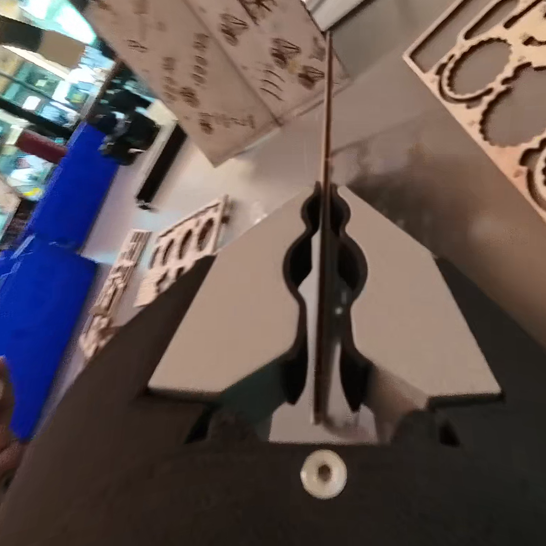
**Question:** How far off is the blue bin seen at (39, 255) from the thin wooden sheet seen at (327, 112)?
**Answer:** about 59.3 centimetres

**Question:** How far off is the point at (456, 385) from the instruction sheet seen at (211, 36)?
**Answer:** about 30.7 centimetres

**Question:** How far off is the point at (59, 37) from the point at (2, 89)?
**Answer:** about 303.3 centimetres

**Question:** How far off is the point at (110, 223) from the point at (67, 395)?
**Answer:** about 72.6 centimetres

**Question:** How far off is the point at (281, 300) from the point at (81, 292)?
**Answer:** about 66.5 centimetres

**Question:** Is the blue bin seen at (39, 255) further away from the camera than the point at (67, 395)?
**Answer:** yes

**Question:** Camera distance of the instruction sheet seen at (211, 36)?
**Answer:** about 27.6 centimetres

